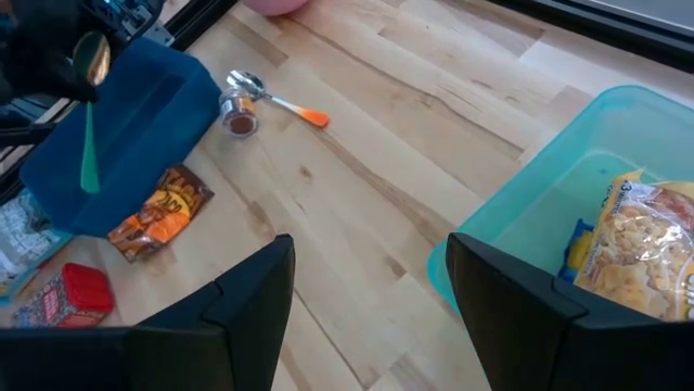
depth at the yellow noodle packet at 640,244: 186 mm.
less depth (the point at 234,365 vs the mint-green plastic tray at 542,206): The point at 234,365.
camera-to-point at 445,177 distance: 319 mm.
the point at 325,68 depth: 437 mm.
